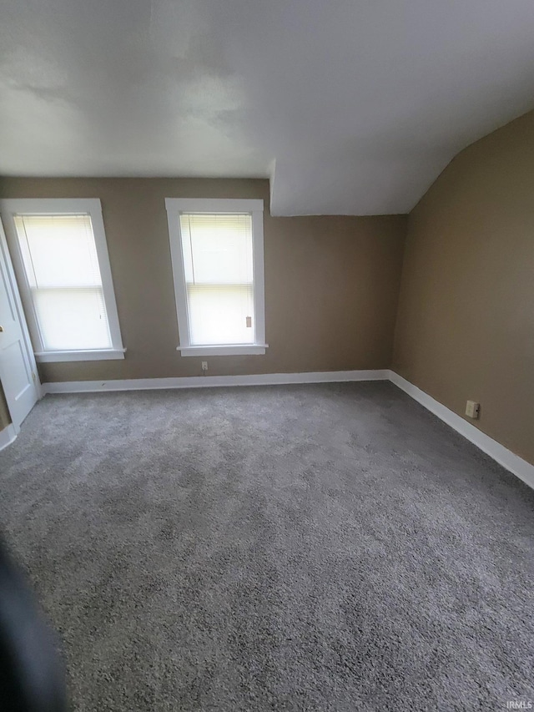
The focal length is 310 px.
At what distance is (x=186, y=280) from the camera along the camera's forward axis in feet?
10.9

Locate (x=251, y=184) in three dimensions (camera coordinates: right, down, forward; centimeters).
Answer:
(-15, -172, 311)

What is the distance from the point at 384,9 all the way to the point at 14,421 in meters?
3.60

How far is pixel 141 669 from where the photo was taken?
1124mm

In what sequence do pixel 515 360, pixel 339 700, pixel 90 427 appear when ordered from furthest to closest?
pixel 90 427, pixel 515 360, pixel 339 700

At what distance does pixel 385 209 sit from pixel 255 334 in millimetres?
1886

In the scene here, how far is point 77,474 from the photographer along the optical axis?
219 cm

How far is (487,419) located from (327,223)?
7.68 ft

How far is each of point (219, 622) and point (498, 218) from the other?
2.89m

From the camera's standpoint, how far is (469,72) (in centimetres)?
157

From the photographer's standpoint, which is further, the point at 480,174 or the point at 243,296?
the point at 243,296

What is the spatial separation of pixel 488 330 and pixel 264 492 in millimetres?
2000

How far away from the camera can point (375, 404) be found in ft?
10.4

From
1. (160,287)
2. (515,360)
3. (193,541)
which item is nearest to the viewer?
(193,541)

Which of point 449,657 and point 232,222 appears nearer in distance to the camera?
point 449,657

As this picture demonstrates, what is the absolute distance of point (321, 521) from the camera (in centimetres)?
176

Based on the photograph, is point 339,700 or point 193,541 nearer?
point 339,700

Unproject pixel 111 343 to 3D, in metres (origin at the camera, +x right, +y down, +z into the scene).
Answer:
(-1.71, -0.14, 3.41)

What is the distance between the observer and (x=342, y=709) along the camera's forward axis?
1016 millimetres

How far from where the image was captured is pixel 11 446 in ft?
8.34

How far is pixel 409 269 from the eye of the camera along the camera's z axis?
3318 mm

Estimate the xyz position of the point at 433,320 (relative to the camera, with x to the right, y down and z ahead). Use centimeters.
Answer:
(158, -33, 294)

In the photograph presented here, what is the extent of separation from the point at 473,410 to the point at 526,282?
101 centimetres
